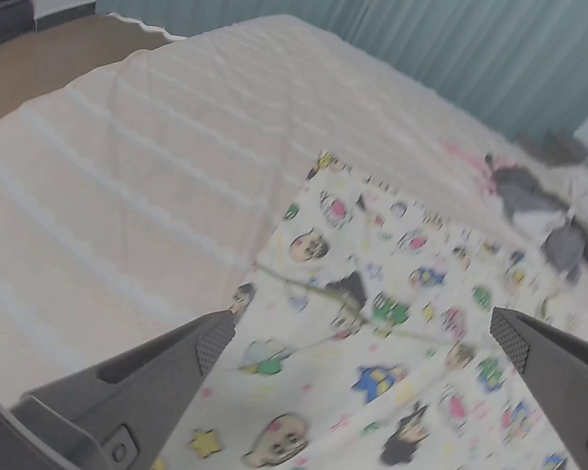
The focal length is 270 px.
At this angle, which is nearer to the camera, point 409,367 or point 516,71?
point 409,367

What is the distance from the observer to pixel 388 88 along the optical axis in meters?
0.794

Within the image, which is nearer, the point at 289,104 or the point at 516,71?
the point at 289,104

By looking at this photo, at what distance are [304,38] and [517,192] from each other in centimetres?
85.6

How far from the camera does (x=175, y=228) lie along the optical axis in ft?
0.916

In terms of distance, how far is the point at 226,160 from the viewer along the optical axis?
359 millimetres

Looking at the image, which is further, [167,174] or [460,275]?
[460,275]

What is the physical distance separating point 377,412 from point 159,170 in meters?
0.337

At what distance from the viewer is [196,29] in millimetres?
1335

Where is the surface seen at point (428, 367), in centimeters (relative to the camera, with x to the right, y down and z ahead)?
(13.5, 14.9, 26.1)

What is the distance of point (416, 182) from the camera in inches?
19.00

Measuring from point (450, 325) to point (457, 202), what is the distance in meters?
0.294

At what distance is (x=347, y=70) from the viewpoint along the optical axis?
0.745 m

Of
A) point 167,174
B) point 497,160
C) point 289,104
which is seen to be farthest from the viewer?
point 497,160

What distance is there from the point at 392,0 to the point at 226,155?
130.8cm

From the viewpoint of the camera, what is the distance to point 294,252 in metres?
0.305

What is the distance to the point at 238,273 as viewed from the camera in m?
0.275

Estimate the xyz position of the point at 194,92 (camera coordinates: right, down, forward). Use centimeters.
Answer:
(-18.0, -23.1, 42.4)

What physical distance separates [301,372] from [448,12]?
1588 mm

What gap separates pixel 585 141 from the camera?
1052 millimetres

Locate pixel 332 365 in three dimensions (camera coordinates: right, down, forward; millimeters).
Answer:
(30, 117, 237)

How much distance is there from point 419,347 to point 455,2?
1.541 metres

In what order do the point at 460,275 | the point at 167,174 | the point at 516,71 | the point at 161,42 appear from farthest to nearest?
the point at 161,42 → the point at 516,71 → the point at 460,275 → the point at 167,174
